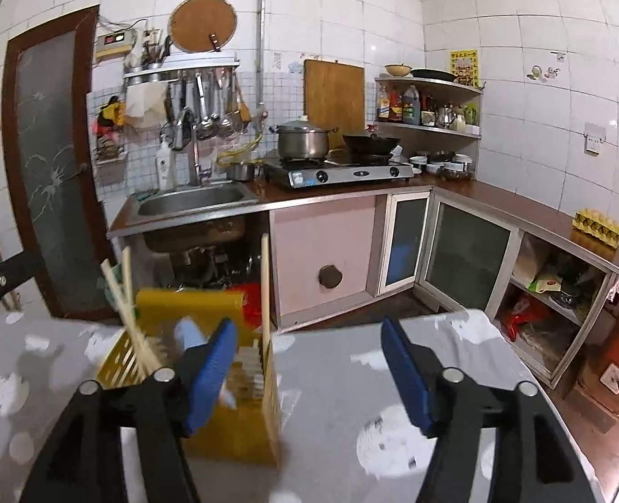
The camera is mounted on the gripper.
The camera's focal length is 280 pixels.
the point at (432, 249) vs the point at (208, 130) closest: The point at (208, 130)
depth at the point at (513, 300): 117 cm
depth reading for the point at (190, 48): 104 cm
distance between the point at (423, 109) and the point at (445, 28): 79 cm
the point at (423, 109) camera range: 157 cm
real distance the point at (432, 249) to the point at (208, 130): 135 cm
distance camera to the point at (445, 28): 139 cm
